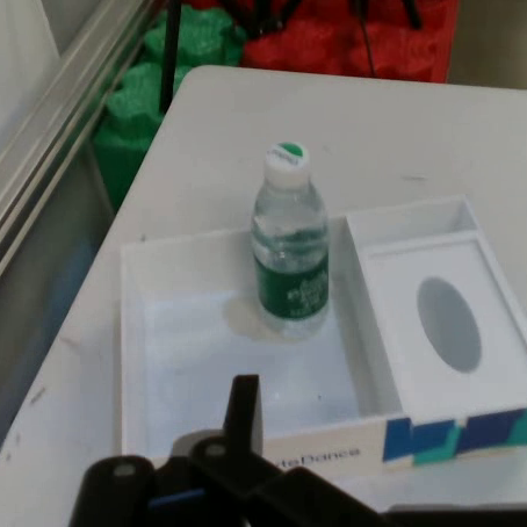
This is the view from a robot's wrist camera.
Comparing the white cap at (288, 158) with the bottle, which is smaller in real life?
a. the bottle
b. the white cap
b

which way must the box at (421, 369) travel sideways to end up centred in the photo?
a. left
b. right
a

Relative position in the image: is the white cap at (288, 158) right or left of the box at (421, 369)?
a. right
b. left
b

